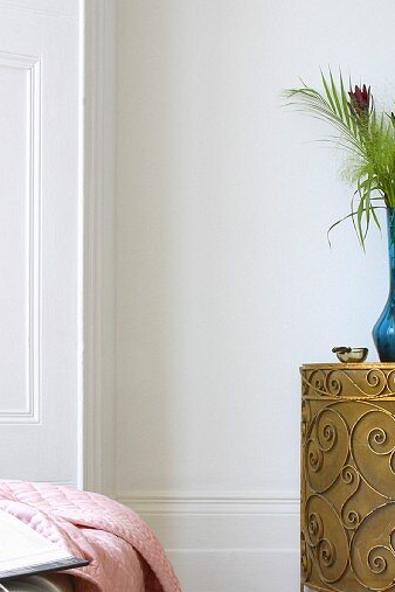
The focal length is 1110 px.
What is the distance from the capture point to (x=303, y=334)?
340cm

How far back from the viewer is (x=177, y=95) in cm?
348

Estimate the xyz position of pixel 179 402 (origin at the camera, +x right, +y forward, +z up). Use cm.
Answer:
(-6, 339, -33)

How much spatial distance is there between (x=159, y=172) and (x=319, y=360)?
75 cm

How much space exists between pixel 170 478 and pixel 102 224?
0.79 m

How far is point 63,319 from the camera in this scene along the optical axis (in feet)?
10.1

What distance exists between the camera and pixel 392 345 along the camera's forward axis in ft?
10.1

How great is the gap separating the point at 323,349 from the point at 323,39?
0.95 m

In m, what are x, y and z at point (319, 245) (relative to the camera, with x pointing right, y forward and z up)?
(0.37, 3.42, 0.15)

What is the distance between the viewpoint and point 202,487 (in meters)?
3.36

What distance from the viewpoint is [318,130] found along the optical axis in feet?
11.3

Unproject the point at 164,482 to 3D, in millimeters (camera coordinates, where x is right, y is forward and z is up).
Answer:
(-103, 3363, -570)

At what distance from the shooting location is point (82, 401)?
3.05m

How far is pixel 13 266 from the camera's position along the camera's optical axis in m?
3.04

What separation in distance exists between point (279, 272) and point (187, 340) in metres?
0.35

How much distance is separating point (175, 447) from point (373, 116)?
1.16m

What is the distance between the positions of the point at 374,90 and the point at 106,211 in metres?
0.90

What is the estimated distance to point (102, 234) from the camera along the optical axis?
129 inches
